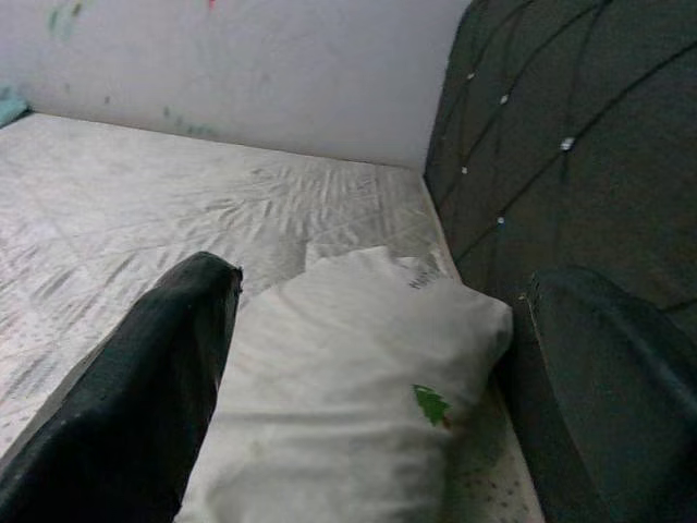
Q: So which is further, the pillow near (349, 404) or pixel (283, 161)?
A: pixel (283, 161)
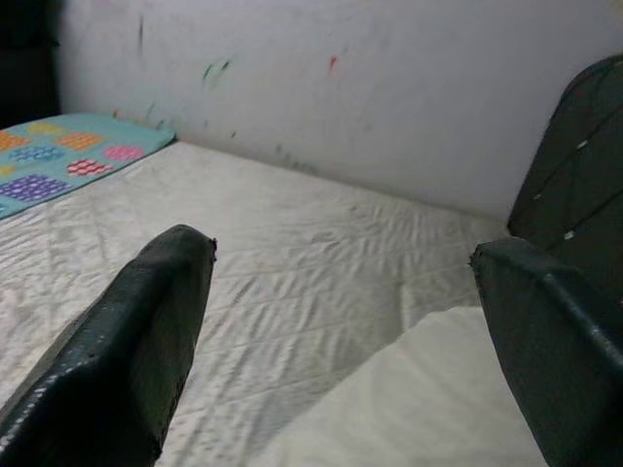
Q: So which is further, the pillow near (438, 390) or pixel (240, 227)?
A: pixel (240, 227)
